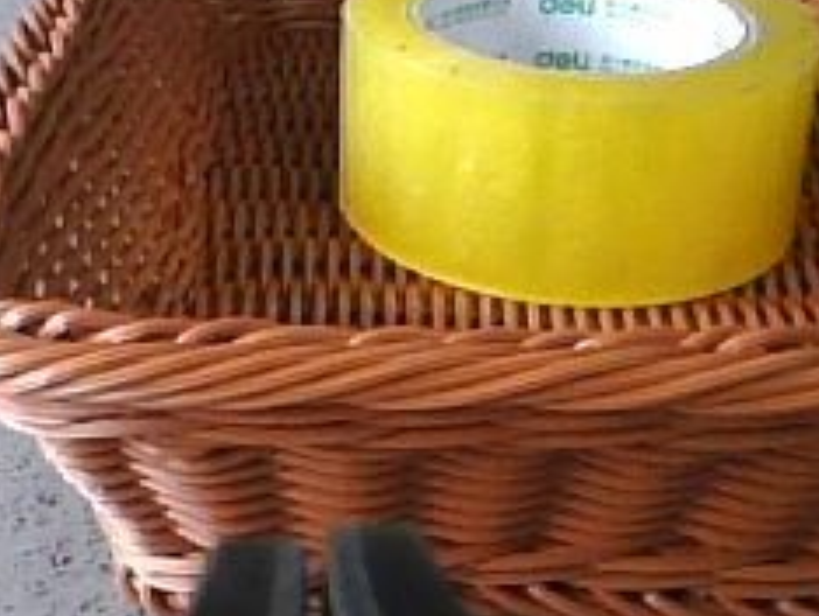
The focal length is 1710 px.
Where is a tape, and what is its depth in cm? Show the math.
Pixel: (572, 117)
Endpoints: (341, 126), (810, 126)
Span in pixels = 810 - 341 = 469 px
True span ≈ 10.8 cm
Depth = focal length · true span / span in pixels = 1710 · 10.8 / 469 = 39.4 cm
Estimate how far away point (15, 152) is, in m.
0.321
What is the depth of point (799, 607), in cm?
29.1
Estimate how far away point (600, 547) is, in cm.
28.3
